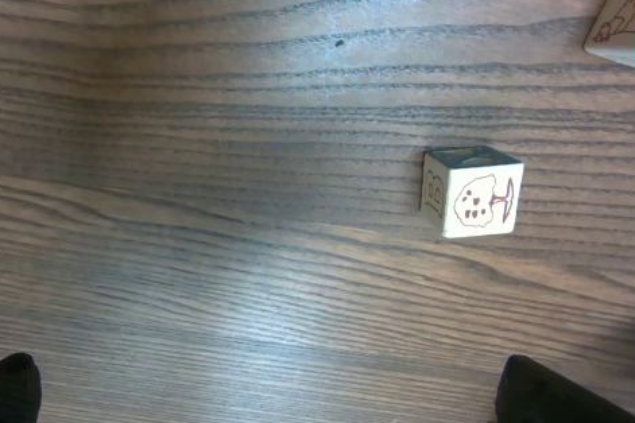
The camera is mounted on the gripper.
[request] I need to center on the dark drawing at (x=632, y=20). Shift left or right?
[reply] right
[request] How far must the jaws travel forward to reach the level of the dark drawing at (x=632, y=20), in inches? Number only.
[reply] 4.2
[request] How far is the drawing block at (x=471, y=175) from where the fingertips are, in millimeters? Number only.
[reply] 125
